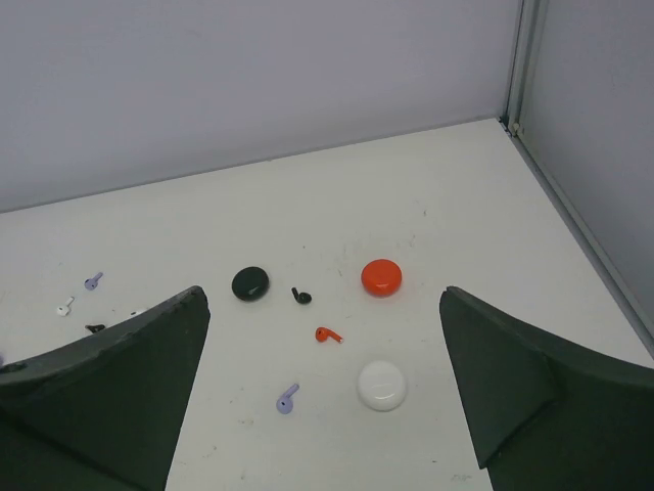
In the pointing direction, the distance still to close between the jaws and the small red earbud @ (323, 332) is 132mm.
